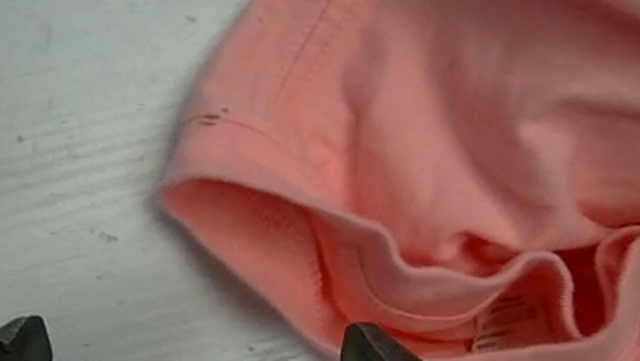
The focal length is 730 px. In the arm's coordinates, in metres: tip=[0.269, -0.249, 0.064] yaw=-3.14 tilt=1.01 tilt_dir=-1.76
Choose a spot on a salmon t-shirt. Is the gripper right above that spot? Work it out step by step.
Salmon t-shirt: at (512, 125)
Going straight down, the gripper lands at: (148, 333)
Offset right in the picture ≈ 0.086 m
Offset up in the picture ≈ 0.054 m
Picture right, in the arm's axes = (cos(yaw), sin(yaw)) = (cos(-3.14), sin(-3.14)) = (-1.000, -0.002)
Picture up, in the arm's axes = (-sin(yaw), cos(yaw)) = (0.002, -1.000)
Move = offset right × picture right + offset up × picture up = 0.086 × (-1.000, -0.002) + 0.054 × (0.002, -1.000) = (-0.086, -0.054) m
Goal = tip + move = (0.269, -0.249) + (-0.086, -0.054) = (0.183, -0.303) m
Length of the move = √((-0.086)² + (-0.054)²) = 0.102 m
Lined up (within 0.02 m)? 0.102 ≥ 0.02, so no
